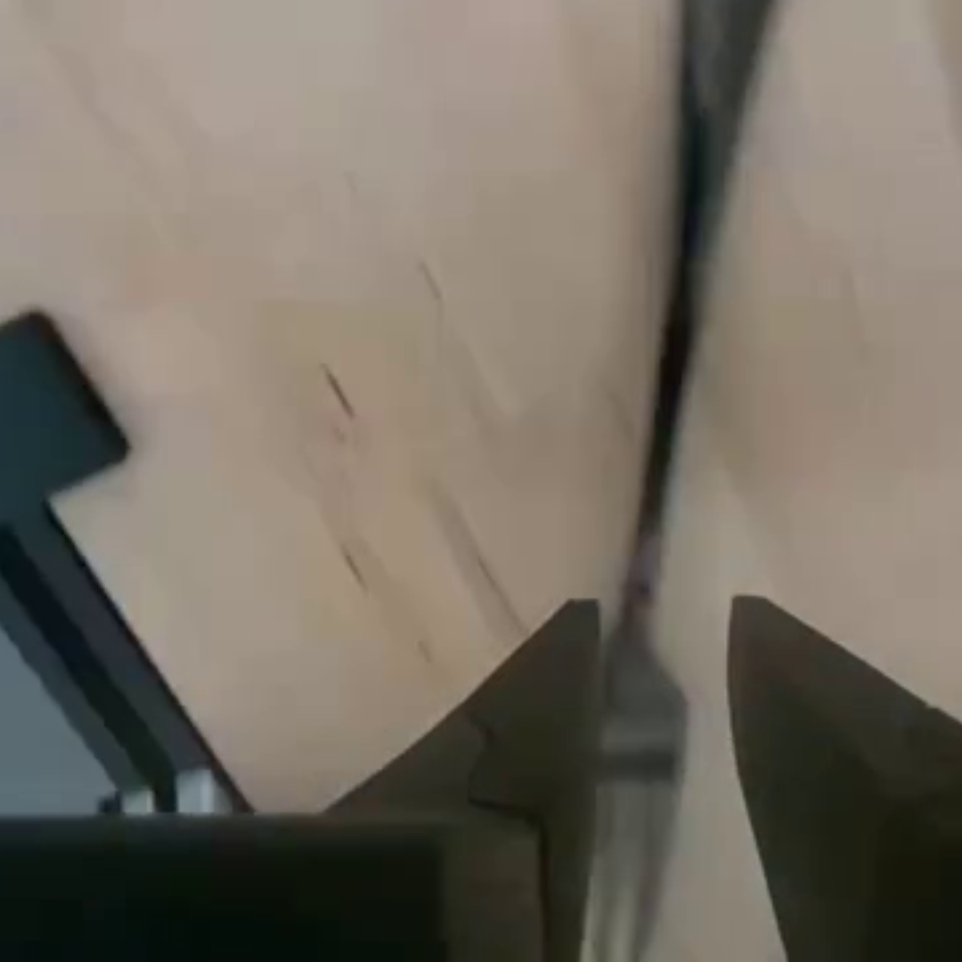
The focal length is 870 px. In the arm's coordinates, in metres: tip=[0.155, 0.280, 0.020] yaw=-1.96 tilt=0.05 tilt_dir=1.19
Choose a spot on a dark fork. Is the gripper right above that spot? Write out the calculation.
Dark fork: at (661, 471)
Where the gripper would land: (665, 533)
Error right in the image ≈ -0.001 m
Error up in the image ≈ 0.010 m
Image right, in the arm's axes = (cos(yaw), sin(yaw)) = (cos(-1.96), sin(-1.96)) = (-0.379, -0.925)
Image up, in the arm's axes = (-sin(yaw), cos(yaw)) = (0.925, -0.379)
Move = error right × image right + error up × image up = -0.001 × (-0.379, -0.925) + 0.010 × (0.925, -0.379) = (0.010, -0.003) m
Target = tip + move = (0.155, 0.280) + (0.010, -0.003) = (0.165, 0.277) m
Distance to move = √(0.010² + (-0.003)²) = 0.010 m
Lined up (within 0.02 m)? 0.010 < 0.02, so yes
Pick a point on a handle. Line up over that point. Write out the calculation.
Handle: at (674, 319)
Where the gripper would land: (665, 533)
Error right in the image ≈ 0.000 m
Error up in the image ≈ 0.034 m
Image right, in the arm's axes = (cos(yaw), sin(yaw)) = (cos(-1.96), sin(-1.96)) = (-0.379, -0.925)
Image up, in the arm's axes = (-sin(yaw), cos(yaw)) = (0.925, -0.379)
Move = error right × image right + error up × image up = 0.000 × (-0.379, -0.925) + 0.034 × (0.925, -0.379) = (0.031, -0.013) m
Target = tip + move = (0.155, 0.280) + (0.031, -0.013) = (0.186, 0.267) m
Distance to move = √(0.031² + (-0.013)²) = 0.034 m
Lined up to begin with (within 0.02 m)? 0.034 ≥ 0.02, so no
